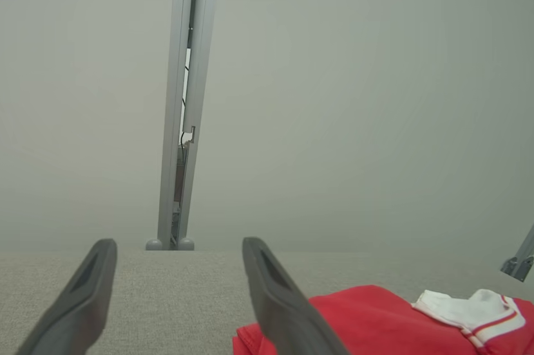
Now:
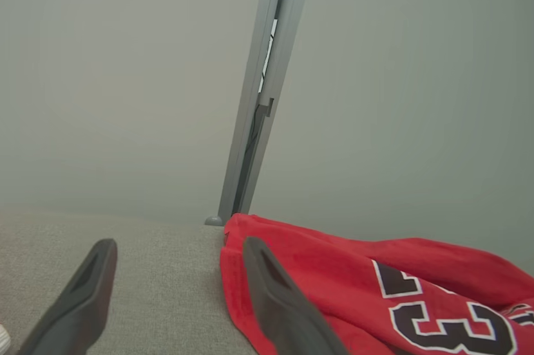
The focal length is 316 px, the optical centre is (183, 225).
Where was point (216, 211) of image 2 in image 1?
[156, 234]
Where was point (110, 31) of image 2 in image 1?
[31, 71]
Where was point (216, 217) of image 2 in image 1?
[156, 240]
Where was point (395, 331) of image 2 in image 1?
hidden
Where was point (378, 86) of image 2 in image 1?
[288, 108]
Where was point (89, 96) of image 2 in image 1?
[16, 133]
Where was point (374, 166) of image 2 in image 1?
[296, 179]
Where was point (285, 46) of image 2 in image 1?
[200, 78]
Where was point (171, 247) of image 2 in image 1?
hidden
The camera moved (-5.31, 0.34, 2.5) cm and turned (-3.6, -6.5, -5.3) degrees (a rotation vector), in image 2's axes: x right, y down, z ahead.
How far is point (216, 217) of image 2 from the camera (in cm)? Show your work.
Match in image 1: (156, 240)
Lens distortion: small
Without the rotation = (156, 240) rotated by (3.6, 6.5, 5.3) degrees = (192, 219)
Parallax in x = 192 - 216 = -24 px
Pixels from centre = 192 - 183 = 9 px
Depth = (focal length · move right - pixels from centre · move ahead) / parallax = (316 · (-5.31) - 9 · 2.5) / (-24) = (-1677.96 - 22.5) / (-24) = -1700.46 / (-24) = 70.9 cm
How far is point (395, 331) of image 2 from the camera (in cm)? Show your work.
Match in image 1: hidden, so can't triangulate
Estimated depth ≈ 21.6 cm
